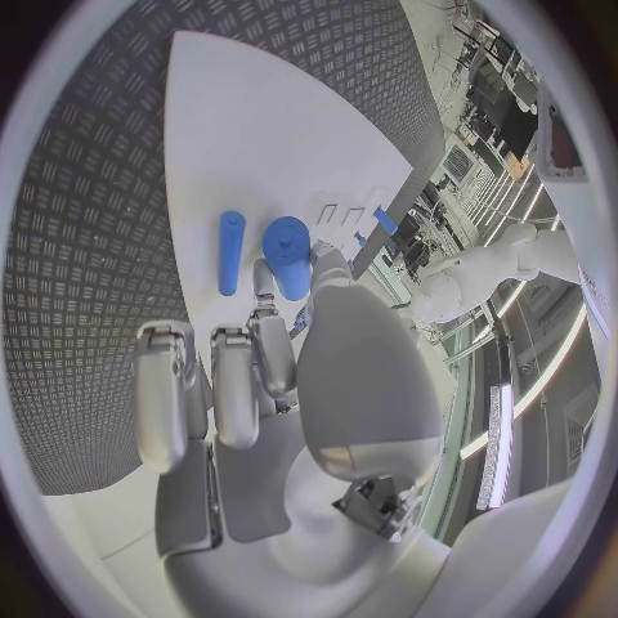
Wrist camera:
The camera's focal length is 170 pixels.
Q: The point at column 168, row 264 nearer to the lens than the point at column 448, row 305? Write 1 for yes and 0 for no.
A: 1
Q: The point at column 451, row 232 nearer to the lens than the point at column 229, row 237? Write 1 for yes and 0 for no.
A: 0
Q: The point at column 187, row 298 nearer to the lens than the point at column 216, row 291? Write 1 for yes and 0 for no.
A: 1
